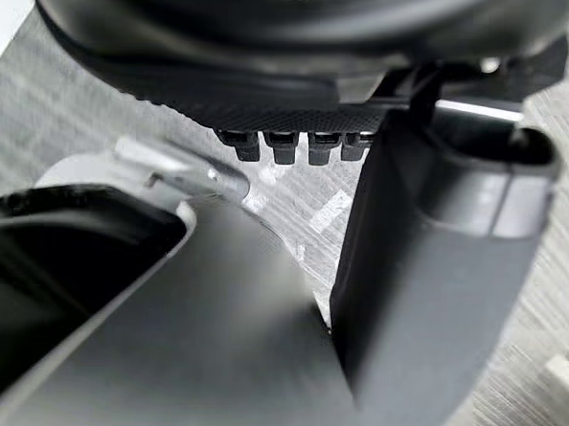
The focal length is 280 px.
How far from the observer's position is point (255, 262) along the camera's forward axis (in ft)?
0.35

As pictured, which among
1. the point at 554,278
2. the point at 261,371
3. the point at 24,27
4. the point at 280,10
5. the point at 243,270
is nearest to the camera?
the point at 280,10

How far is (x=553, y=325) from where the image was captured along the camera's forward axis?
81.1cm

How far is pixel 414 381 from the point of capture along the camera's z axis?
5.9 centimetres

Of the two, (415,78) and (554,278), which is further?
(554,278)

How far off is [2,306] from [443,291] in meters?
0.09

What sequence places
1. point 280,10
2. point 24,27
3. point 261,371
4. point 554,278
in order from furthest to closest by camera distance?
point 554,278
point 24,27
point 261,371
point 280,10

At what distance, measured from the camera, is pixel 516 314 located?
784 mm

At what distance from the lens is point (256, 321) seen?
0.08m

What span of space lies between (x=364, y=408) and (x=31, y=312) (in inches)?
3.05

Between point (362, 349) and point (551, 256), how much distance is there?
3.336 ft

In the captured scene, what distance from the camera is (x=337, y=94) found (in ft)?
0.18

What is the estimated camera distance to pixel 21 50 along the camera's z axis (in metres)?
0.54

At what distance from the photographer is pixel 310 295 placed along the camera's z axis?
0.328ft

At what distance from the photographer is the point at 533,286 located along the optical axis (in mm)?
769

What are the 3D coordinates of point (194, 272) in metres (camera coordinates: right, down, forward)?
(-0.028, 0.019, 0.090)

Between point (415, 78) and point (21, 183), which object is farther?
point (21, 183)

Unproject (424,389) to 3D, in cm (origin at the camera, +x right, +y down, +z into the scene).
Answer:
(3.1, 3.8, 5.9)

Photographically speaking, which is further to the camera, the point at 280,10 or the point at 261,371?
the point at 261,371

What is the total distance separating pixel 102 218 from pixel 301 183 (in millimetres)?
540

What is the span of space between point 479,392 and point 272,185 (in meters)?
0.91

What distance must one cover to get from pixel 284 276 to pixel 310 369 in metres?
0.04

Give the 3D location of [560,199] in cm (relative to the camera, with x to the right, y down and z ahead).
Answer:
(74.2, -3.7, 71.8)
